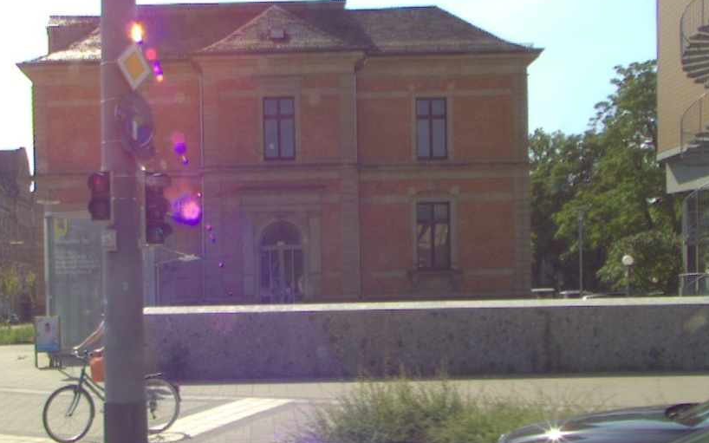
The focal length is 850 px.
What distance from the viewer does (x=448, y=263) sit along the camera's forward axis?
35.2 metres

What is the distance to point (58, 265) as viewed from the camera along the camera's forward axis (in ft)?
80.9

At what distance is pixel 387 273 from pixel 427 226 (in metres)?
6.19

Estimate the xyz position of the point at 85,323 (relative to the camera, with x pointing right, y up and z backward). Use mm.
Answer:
(-8027, -2884, -24525)

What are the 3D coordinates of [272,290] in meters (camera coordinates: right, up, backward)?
(-3.78, -3.04, -38.87)

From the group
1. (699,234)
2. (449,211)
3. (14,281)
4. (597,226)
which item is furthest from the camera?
(597,226)

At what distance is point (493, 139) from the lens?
117 ft

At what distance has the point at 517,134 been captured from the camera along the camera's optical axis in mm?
35815

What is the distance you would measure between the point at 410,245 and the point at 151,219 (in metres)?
25.7

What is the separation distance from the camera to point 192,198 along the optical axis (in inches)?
1343

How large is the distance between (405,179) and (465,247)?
3597 mm

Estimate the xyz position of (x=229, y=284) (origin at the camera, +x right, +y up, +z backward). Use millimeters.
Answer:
(-4939, -2363, -33220)

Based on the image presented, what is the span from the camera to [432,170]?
115ft

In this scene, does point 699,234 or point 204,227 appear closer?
point 204,227

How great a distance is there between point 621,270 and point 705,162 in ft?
35.5

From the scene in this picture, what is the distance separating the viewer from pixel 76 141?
111 ft

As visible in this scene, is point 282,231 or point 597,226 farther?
point 597,226

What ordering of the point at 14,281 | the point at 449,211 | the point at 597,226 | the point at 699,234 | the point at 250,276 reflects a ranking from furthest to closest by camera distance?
the point at 597,226 → the point at 14,281 → the point at 699,234 → the point at 449,211 → the point at 250,276

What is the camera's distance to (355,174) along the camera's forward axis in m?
34.2

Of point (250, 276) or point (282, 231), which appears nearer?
point (250, 276)

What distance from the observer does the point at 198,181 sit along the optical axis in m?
34.2

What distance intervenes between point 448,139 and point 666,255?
13.8 m

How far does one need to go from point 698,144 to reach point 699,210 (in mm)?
6997
